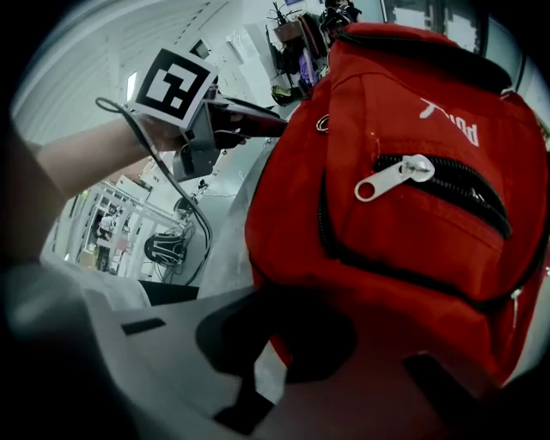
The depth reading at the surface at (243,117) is 14.2 cm.
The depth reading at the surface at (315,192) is 10.9 cm.
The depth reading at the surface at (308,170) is 12.2 cm.
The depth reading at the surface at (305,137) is 13.9 cm.
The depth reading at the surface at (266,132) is 16.9 cm.
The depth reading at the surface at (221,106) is 12.7 cm.
